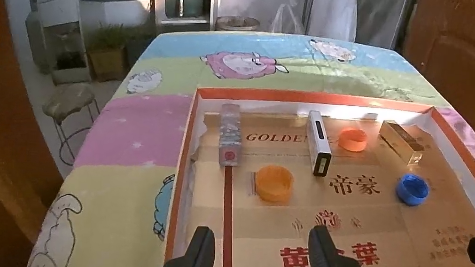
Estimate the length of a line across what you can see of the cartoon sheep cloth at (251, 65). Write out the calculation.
Physical span ≈ 12.0 cm
Edges: (207, 64), (284, 66)
Span in the image = √((284 - 207)² + (66 - 64)²) = 77 px
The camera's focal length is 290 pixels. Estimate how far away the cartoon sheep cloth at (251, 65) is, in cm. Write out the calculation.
Distance = focal length · physical span / span in the image = 290 · 12.0 / 77 = 45.2 cm
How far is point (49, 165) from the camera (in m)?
0.21
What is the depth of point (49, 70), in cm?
152.9
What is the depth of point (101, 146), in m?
0.26
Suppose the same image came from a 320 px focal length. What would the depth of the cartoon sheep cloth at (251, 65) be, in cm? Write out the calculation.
Distance = focal length · physical span / span in the image = 320 · 12.0 / 77 = 49.9 cm
